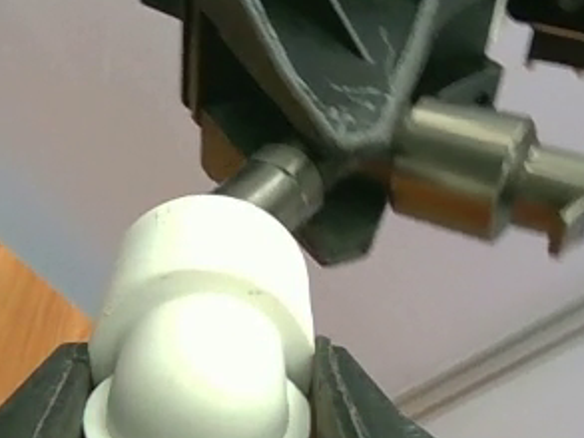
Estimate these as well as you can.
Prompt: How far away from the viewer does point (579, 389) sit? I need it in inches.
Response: 34.1

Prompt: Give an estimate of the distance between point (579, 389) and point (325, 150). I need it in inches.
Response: 29.8

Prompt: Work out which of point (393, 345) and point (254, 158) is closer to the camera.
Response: point (254, 158)

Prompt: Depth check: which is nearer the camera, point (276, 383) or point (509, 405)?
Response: point (276, 383)

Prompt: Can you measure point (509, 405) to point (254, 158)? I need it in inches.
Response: 30.6

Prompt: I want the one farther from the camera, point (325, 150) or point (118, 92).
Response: point (118, 92)

